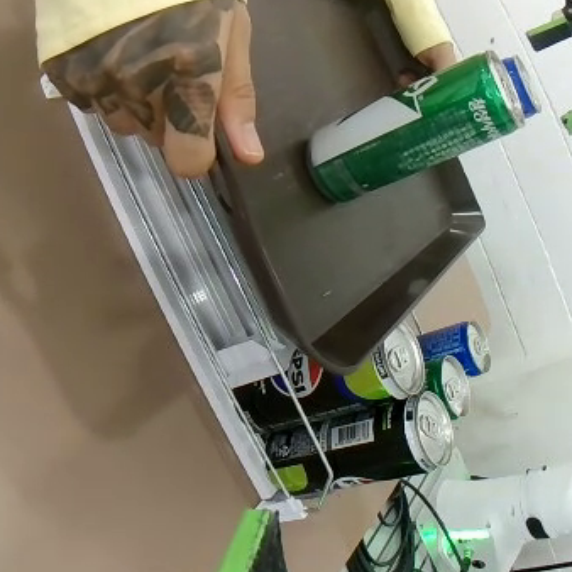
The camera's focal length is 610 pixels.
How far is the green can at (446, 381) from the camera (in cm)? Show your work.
Actual span ~ 4.7 cm
Edge pixels: (440, 360), (458, 416)
Apparent span = sqrt((458 - 440)**2 + (416 - 360)**2) = 59 px
Depth = focal length * actual span / apparent span = 610 * 4.7 / 59 = 48.6 cm
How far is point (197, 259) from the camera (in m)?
0.462
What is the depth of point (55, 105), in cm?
38.8
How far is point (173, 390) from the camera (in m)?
0.421
